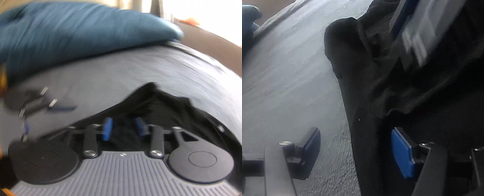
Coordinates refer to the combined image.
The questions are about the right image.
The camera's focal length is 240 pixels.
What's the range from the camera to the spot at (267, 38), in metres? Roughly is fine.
0.50 m.
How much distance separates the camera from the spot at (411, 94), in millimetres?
167 mm.
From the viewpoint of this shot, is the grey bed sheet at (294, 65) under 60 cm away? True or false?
True.
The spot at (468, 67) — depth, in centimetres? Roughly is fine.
15 cm.
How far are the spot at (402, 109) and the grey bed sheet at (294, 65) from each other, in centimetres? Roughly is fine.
20 cm.
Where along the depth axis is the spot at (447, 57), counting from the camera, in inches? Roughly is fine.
7 in.
